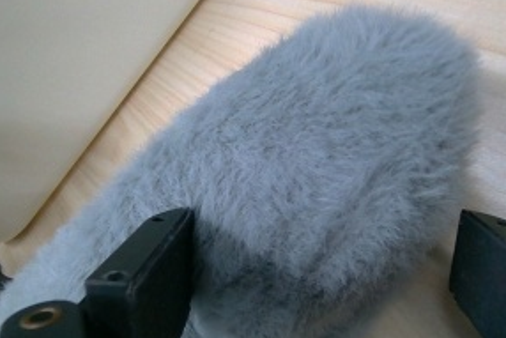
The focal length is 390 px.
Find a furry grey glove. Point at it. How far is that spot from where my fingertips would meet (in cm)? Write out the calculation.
Where the fingertips would meet: pixel (316, 225), depth ≈ 11.2 cm
Furry grey glove: pixel (308, 158), depth ≈ 8.8 cm
Forward = object depth - fingertip depth = 8.8 - 11.2 = -2.4 cm
Right of the fingertips ≈ -0.4 cm
Down from the fingertips ≈ -1.7 cm
Distance = √(forward² + right² + down²) = √((-2.4)² + (-0.4)² + (-1.7)²) = 3.0 cm
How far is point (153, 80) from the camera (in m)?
0.241
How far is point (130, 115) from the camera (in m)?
0.240
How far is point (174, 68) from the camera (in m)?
0.235
